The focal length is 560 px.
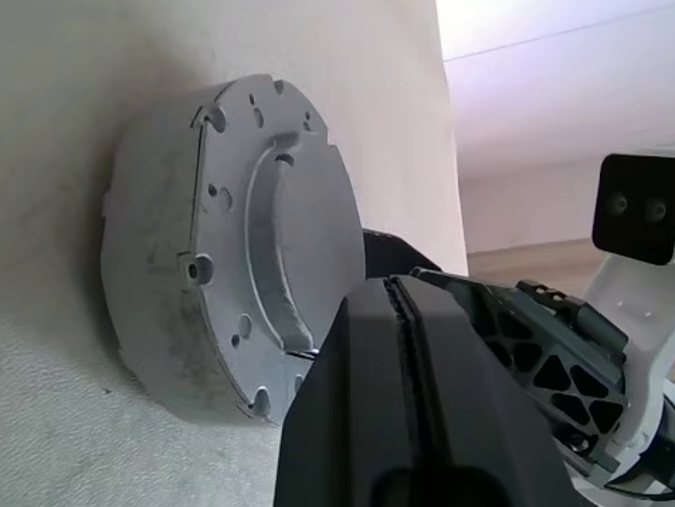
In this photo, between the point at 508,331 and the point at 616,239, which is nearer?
the point at 508,331

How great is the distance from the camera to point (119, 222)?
0.117m

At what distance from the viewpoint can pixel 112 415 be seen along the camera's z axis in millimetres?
128

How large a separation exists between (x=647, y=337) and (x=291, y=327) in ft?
0.470

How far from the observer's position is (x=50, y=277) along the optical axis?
11.6cm

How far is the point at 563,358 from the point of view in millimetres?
156

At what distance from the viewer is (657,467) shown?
0.679 ft

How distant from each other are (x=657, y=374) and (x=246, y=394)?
149 mm

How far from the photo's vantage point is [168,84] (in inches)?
6.36

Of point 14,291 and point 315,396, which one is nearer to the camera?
point 315,396

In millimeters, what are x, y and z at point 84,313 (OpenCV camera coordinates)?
(-57, 13, 123)

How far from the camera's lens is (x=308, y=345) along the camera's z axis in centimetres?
13.3

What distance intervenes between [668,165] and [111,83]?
186mm

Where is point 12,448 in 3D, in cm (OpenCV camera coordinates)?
(-6.2, 3.7, 10.4)

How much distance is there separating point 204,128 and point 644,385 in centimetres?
16.6

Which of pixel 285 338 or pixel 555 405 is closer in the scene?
pixel 285 338

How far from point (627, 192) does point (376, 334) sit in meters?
0.181

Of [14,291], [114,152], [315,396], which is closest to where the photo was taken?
[315,396]

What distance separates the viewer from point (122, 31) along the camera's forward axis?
0.475ft

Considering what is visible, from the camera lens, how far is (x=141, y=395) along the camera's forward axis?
0.137 m

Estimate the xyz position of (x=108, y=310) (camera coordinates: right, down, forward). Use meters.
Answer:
(-0.054, 0.013, 0.130)

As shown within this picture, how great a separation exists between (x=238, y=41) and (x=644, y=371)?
18.5cm

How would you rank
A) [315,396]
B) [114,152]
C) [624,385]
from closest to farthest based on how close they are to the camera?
[315,396] < [114,152] < [624,385]
